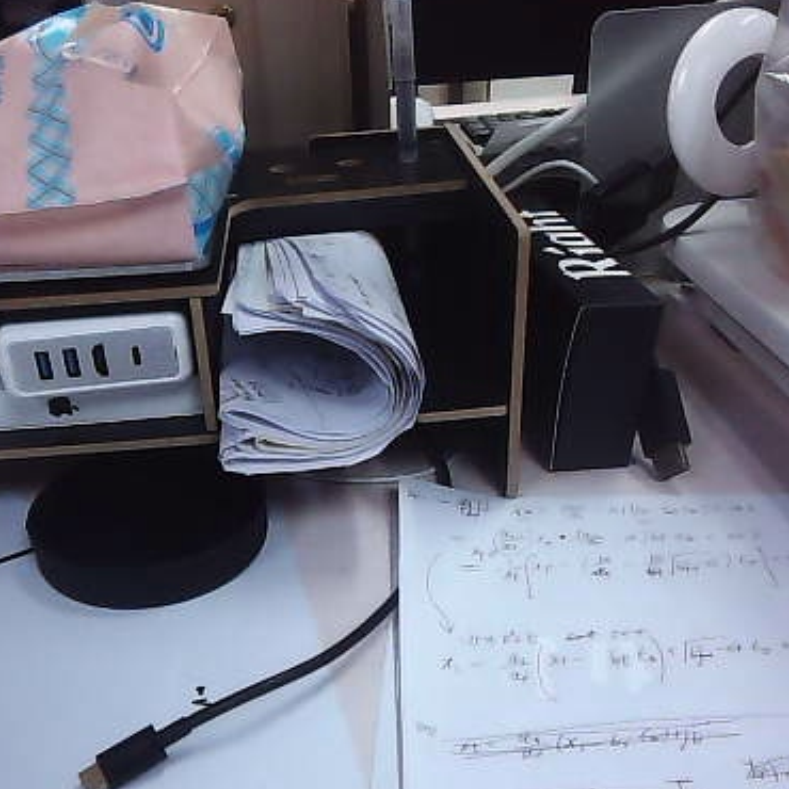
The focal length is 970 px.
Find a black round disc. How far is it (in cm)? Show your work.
Location: (146, 538)
Endpoints: (31, 546), (267, 514)
Size in the image = √((267 − 31)² + (546 − 514)²) = 238 px
Physical size ≈ 9.5 cm
Distance = focal length × physical size ÷ size in the image = 970 × 9.5 ÷ 238 = 38.7 cm
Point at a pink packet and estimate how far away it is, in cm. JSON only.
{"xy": [77, 133], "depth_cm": 35.6}
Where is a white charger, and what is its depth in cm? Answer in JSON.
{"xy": [92, 357], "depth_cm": 39.0}
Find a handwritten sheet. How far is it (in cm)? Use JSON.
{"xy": [670, 726], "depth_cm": 30.5}
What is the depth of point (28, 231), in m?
0.353
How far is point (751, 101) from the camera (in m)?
0.501
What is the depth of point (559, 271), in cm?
43.4
